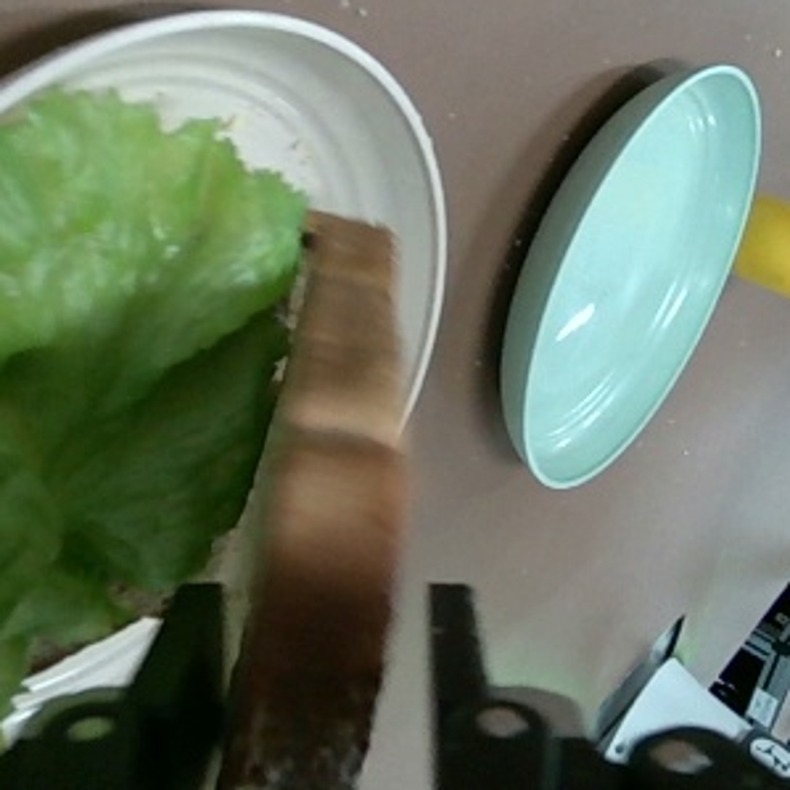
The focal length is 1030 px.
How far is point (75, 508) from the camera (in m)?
0.207
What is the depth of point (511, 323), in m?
0.409
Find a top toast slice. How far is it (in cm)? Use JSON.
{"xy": [331, 532], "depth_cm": 12.6}
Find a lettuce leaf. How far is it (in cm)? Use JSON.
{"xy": [48, 360], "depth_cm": 18.9}
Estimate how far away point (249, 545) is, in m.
0.150
